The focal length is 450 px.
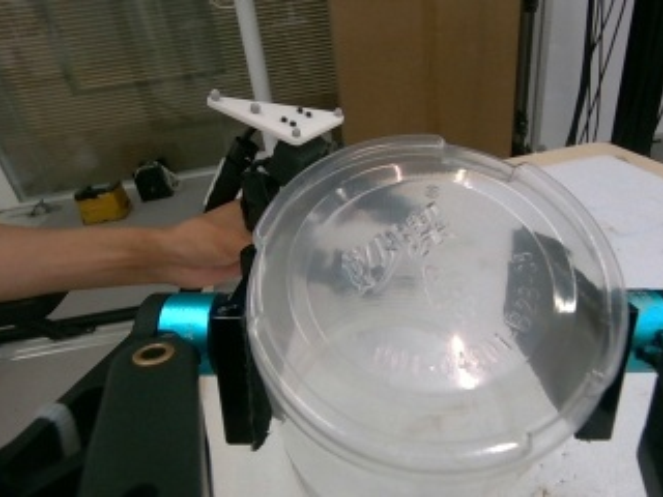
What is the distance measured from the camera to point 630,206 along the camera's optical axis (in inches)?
17.49

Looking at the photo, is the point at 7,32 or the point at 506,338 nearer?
the point at 506,338

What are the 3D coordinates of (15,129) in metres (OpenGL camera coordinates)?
(-1.594, 0.603, -2.341)

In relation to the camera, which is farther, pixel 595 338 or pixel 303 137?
pixel 303 137

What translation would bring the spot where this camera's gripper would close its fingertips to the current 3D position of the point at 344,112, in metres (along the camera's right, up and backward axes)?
(0.042, 0.554, -1.704)

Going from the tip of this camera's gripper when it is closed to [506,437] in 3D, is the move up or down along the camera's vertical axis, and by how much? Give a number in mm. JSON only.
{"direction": "down", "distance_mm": 23}

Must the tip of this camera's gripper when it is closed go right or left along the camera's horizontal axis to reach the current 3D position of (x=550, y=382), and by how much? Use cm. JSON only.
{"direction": "right", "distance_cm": 2.2}

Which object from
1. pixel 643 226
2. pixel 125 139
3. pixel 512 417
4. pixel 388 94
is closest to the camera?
pixel 512 417

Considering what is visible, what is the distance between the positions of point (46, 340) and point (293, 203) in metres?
1.858

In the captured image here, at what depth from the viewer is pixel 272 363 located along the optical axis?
7.7 centimetres

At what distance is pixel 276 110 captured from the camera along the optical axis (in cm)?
31.3

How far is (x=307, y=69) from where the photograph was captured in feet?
6.805

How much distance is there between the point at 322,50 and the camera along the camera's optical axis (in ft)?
6.624

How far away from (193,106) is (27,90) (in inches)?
29.89

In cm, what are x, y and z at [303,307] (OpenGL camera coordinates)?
(-0.5, -1.1, -8.1)

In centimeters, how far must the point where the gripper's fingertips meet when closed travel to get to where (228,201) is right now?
28.4

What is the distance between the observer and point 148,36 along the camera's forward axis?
2.163 meters

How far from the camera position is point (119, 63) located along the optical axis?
2.211 metres

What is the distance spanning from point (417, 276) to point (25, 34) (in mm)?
2643

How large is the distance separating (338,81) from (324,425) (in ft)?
5.944

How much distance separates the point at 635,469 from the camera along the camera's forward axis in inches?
8.65

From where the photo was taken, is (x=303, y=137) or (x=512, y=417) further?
(x=303, y=137)

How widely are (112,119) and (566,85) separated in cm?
218.4

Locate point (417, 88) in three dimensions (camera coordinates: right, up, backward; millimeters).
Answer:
(343, 638, -1772)

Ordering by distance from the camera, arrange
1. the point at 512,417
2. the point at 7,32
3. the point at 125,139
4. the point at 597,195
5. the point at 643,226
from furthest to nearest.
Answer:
the point at 125,139 > the point at 7,32 > the point at 597,195 > the point at 643,226 > the point at 512,417

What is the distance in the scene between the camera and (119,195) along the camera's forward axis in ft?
8.704

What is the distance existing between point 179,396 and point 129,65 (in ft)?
8.310
